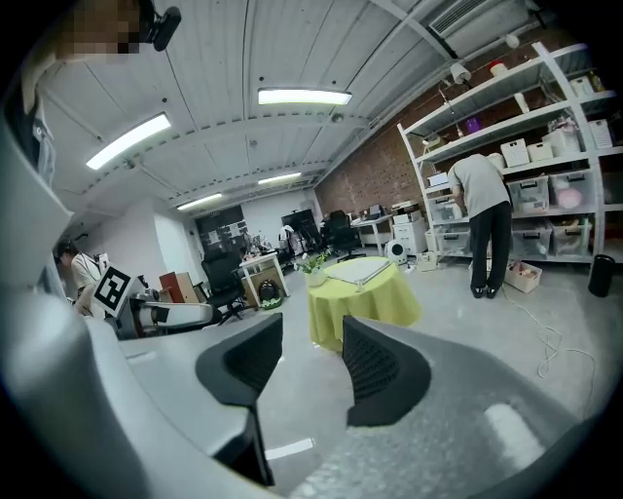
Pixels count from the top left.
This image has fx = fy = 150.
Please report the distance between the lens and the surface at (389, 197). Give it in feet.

Close to 9.4 feet.

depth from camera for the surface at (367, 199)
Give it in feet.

The camera is 11.5 feet from the surface at (367, 199).

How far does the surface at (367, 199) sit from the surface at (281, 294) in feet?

Best guess: 9.8 feet.

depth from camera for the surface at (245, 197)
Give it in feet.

14.9 feet or so.

